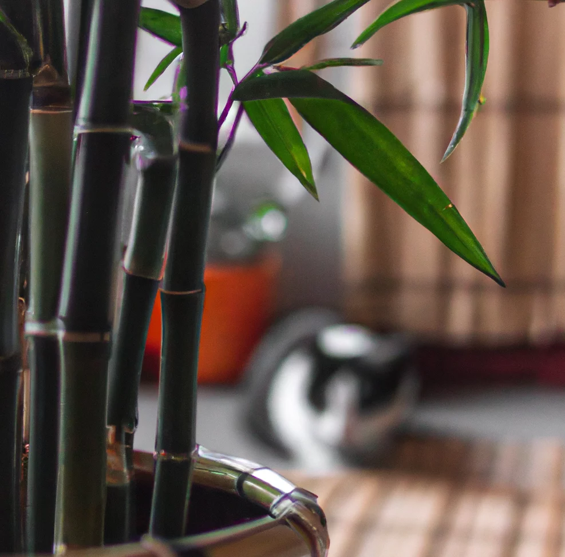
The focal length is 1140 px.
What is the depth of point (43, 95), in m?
0.557
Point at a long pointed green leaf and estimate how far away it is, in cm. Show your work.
Position in the image: (374, 157)
Opposite edges: (268, 74), (502, 283)
Span in the image = sqrt((502 - 268)^2 + (283 - 74)^2) = 314 px
Physical span: about 15.4 cm
Distance = focal length * physical span / span in the image = 1140 * 15.4 / 314 = 55.9 cm
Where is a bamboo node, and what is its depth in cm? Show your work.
Position in the image: (102, 129)
Opposite edges: (74, 129), (133, 130)
Span in the image = sqrt((133 - 74)^2 + (130 - 129)^2) = 59 px
Physical span: about 2.8 cm
Distance = focal length * physical span / span in the image = 1140 * 2.8 / 59 = 54.1 cm
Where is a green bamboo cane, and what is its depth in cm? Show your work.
Position in the image: (138, 305)
Opposite edges: (111, 542), (159, 103)
Span in the image = sqrt((159 - 111)^2 + (542 - 103)^2) = 442 px
Physical span: about 24.0 cm
Distance = focal length * physical span / span in the image = 1140 * 24.0 / 442 = 61.9 cm
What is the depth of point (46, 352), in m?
0.577
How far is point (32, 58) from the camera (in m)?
0.540
